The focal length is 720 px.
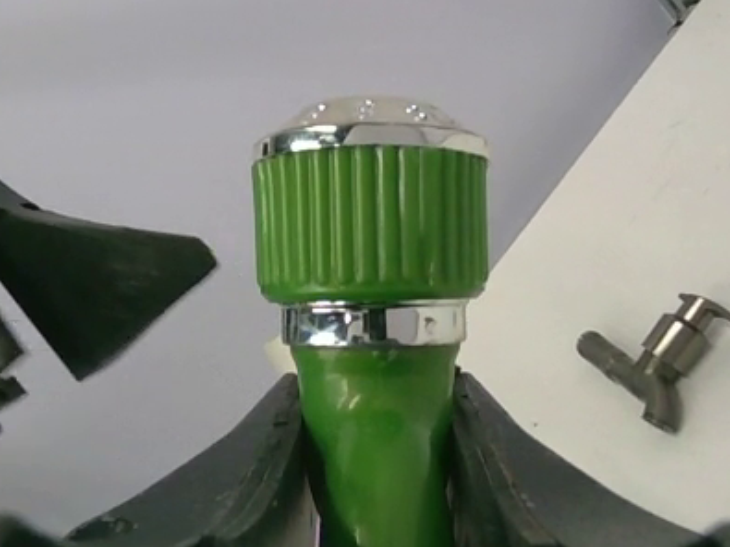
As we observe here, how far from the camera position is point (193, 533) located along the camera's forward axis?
69 millimetres

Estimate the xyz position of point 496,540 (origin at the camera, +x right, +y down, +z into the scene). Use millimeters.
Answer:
(12, 25, 67)

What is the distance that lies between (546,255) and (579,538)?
1.868 feet

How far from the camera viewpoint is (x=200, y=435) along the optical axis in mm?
701

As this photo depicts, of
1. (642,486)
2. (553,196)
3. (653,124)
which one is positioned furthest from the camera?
(553,196)

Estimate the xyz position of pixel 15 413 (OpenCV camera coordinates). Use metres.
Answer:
(-0.312, 0.125, 0.647)

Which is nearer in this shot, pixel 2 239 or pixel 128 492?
pixel 2 239

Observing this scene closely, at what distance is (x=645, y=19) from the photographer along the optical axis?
76.4 cm

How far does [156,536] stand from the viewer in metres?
0.068

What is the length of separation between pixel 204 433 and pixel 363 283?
641 millimetres

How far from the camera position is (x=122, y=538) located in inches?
2.62

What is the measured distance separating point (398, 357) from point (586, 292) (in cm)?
46.5

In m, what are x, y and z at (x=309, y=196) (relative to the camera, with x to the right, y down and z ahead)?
(-0.008, -0.011, 0.103)

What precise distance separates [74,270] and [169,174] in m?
0.411

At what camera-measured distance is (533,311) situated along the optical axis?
580mm

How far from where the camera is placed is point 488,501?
81 mm

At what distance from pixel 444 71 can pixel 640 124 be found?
0.195 meters

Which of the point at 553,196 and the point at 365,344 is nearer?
the point at 365,344

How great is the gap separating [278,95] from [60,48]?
183 millimetres

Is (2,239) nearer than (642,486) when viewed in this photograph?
Yes

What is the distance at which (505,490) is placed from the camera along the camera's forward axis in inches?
3.25

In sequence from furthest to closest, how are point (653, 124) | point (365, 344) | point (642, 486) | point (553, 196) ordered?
point (553, 196)
point (653, 124)
point (642, 486)
point (365, 344)

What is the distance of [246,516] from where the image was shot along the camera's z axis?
75mm
